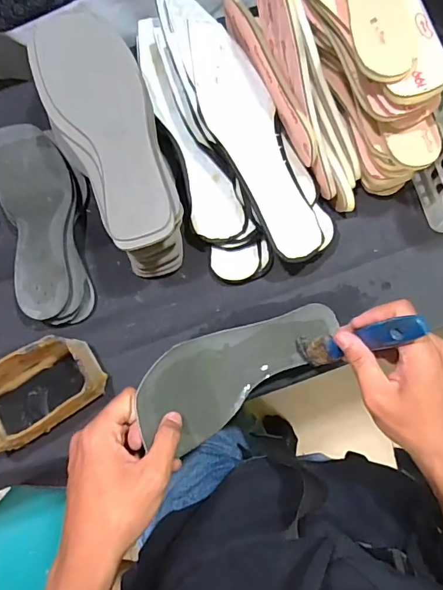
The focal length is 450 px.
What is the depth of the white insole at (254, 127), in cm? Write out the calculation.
Edges: (193, 21), (311, 256)
True size ≈ 28.2 cm
Size in pixels = √((311 − 193)² + (256 − 21)²) = 263 px
Depth = focal length × true size / size in pixels = 450 × 28.2 / 263 = 48.3 cm
